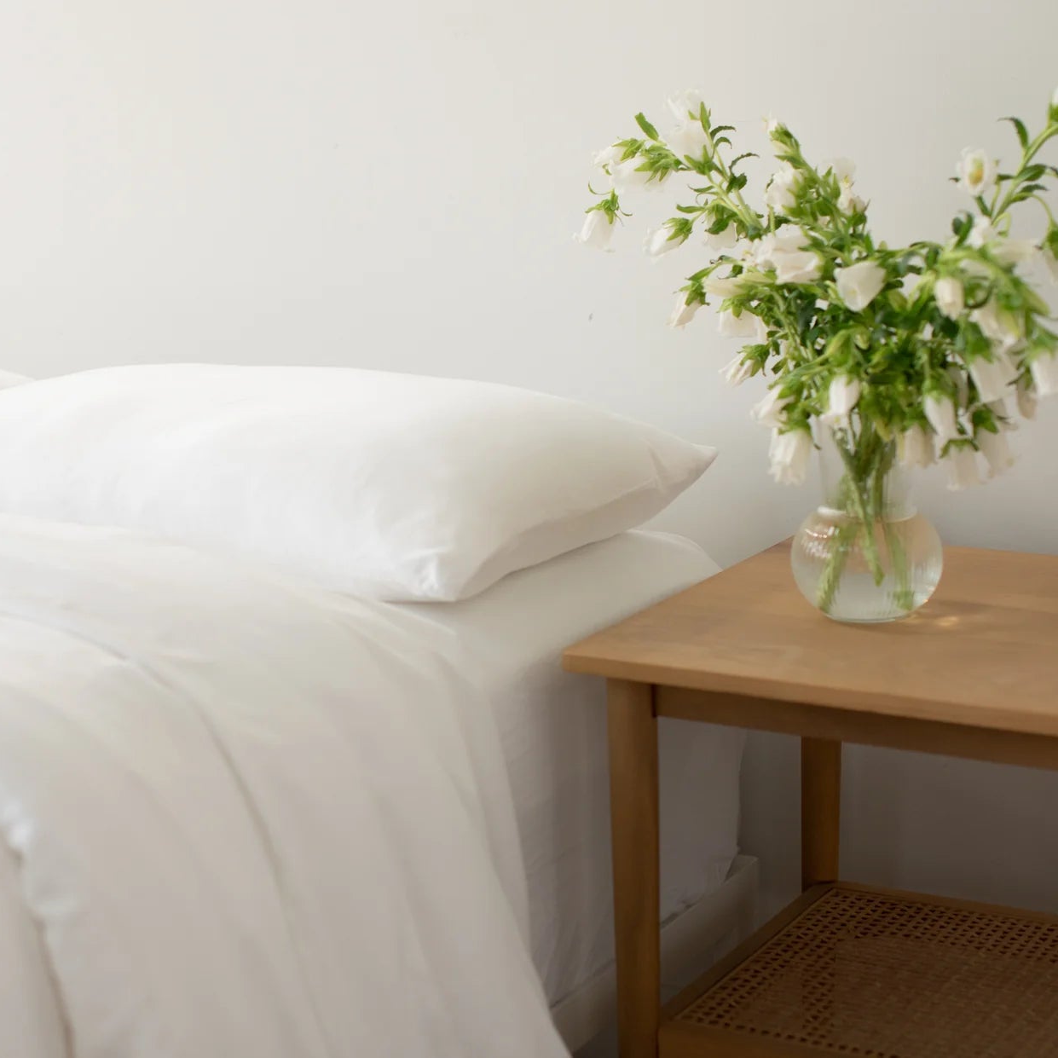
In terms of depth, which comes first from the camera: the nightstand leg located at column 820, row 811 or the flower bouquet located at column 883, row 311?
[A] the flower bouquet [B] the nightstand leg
A
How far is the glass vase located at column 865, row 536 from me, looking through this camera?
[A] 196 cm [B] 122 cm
A
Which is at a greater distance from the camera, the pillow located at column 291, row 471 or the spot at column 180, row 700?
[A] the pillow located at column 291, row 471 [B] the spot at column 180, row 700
A
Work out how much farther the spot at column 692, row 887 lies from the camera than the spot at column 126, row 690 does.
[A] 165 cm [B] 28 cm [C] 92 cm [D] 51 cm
D
